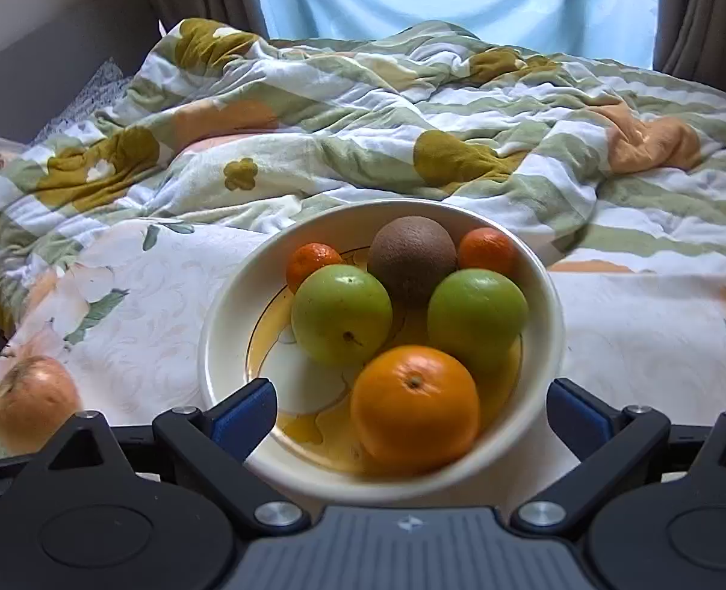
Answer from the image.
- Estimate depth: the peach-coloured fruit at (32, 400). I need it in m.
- 0.207 m.
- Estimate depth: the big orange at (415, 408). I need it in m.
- 0.175 m.
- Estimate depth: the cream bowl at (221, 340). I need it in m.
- 0.249 m.
